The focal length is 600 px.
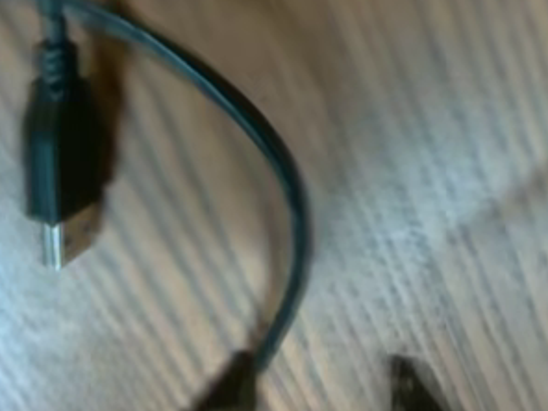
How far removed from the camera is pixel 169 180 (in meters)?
0.14

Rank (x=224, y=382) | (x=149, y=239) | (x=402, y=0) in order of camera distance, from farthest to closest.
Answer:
(x=149, y=239)
(x=402, y=0)
(x=224, y=382)

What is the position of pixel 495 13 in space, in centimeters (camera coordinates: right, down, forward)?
(4.9, -4.2, 12.7)

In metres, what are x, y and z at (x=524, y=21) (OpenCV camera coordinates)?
(0.056, -0.041, 0.128)

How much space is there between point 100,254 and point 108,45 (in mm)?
49

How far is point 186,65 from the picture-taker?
129 mm

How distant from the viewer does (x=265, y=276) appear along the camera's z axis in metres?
0.15

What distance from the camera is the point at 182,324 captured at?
0.15m

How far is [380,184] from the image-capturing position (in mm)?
141

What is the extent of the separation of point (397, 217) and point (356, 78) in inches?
1.39

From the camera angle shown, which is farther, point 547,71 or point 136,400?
point 136,400

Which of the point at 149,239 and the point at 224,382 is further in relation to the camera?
the point at 149,239

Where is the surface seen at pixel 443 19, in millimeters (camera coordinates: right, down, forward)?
(37, -41, 128)

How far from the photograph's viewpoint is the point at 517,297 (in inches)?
6.03

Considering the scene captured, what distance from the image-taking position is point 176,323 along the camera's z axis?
15.5 centimetres

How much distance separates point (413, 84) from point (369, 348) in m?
0.07

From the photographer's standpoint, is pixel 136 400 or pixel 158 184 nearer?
pixel 158 184

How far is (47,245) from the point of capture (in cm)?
14.1

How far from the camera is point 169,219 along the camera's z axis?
0.474 ft

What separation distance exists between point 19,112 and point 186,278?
0.05m

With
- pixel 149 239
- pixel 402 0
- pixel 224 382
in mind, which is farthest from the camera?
pixel 149 239

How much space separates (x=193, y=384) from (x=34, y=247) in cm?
5.3
